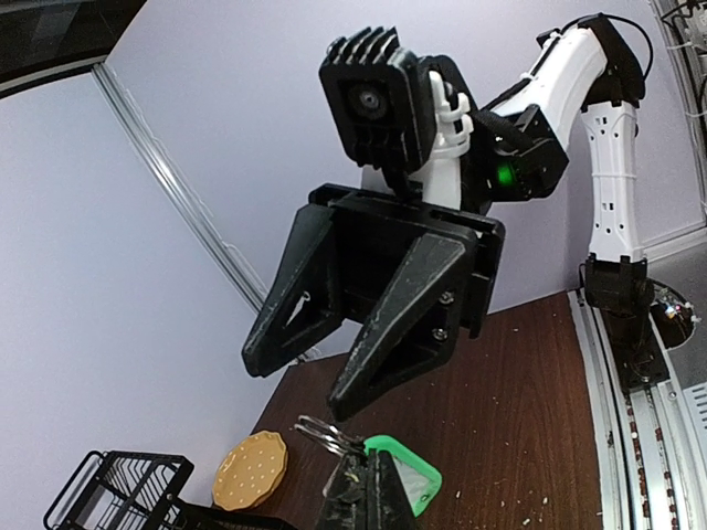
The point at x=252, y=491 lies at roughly 59.0 cm from the camera.
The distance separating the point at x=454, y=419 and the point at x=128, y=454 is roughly 50.7 cm.
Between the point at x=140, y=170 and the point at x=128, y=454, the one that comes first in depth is the point at x=128, y=454.
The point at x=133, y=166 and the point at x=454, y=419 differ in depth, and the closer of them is the point at x=454, y=419.
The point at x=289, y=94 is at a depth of 61.7 cm.
